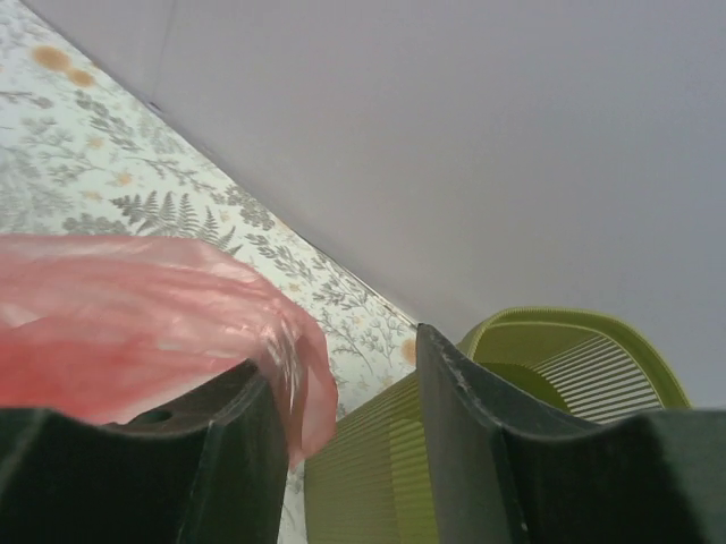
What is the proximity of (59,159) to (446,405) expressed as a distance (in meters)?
0.573

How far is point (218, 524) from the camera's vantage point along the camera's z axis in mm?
70

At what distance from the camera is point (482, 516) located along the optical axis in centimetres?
7.2

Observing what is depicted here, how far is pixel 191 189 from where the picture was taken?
0.576 metres

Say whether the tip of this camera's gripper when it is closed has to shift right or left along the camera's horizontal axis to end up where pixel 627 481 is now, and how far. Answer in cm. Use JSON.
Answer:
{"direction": "right", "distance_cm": 2.4}

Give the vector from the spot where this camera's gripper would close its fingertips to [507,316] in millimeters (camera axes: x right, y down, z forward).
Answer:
(102, 9, 160)

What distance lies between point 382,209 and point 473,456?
0.505 m

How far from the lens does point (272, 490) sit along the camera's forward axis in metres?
0.104

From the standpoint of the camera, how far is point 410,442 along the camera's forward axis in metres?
0.304

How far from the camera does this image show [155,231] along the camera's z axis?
0.526m

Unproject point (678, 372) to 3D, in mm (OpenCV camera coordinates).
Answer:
(390, 118, 544)

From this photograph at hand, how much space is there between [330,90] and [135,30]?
0.870ft

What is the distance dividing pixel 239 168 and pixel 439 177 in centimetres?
28.1

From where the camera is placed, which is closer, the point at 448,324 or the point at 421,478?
the point at 421,478

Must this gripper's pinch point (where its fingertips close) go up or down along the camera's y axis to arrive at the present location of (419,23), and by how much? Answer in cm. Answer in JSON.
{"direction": "up", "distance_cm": 25.7}

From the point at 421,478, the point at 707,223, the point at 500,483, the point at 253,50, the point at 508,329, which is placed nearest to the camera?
the point at 500,483

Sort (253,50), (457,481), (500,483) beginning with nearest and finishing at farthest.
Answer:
(500,483) → (457,481) → (253,50)

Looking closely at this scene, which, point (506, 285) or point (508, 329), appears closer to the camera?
point (508, 329)

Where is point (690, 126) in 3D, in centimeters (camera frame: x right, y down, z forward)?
(28.5, -13.2, 38.4)

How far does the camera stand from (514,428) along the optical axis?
66 mm

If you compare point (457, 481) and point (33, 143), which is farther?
point (33, 143)

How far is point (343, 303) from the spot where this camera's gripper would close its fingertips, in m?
0.465

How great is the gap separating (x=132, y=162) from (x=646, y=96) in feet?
1.837

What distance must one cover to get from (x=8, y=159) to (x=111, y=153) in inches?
4.04

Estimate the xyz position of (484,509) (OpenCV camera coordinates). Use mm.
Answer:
(19, 37, 70)

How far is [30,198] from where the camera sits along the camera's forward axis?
0.473 metres

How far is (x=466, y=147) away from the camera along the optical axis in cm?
47.5
